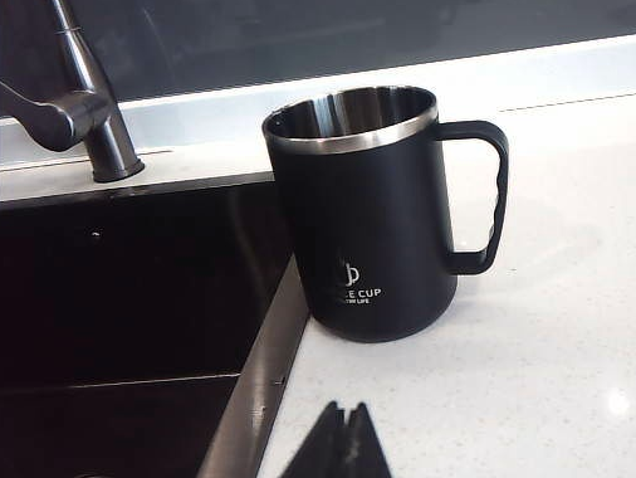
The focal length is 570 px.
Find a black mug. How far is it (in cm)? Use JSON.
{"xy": [366, 227], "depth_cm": 25.2}
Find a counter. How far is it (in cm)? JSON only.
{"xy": [622, 321], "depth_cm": 27.7}
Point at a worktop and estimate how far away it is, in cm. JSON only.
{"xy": [597, 321], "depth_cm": 27.9}
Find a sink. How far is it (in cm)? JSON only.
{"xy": [252, 401], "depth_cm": 25.6}
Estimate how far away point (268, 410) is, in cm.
25.0
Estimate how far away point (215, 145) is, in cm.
62.2
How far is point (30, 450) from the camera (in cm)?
50.6
